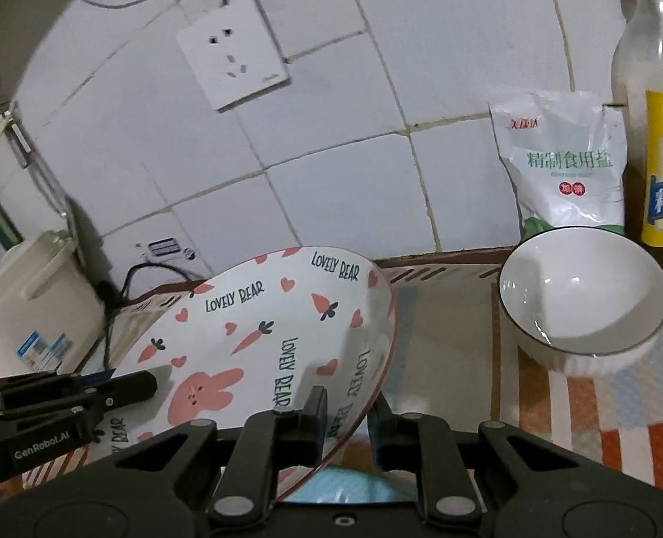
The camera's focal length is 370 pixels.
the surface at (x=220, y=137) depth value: 14.4 inches.
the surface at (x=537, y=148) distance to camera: 10.4 inches.
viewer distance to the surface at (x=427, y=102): 11.4 inches.
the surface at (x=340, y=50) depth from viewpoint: 11.0 inches.
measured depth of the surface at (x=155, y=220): 18.6 inches.
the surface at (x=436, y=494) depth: 2.2 inches.
